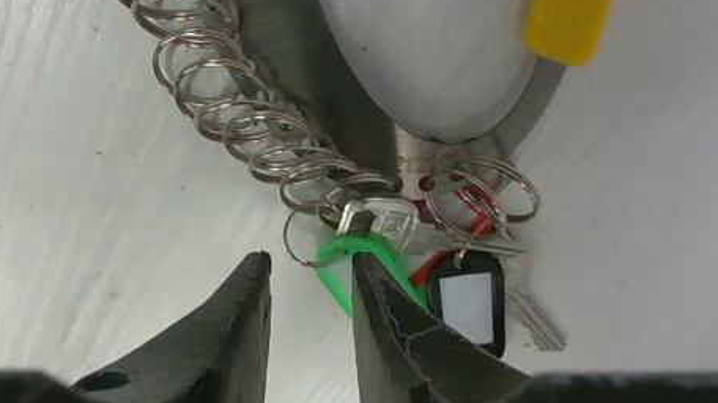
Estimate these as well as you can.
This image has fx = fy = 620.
Q1. how much do we shift the wrist sideways to center the fingers on the silver key at (548, 337)
A1. 7.3 centimeters right.

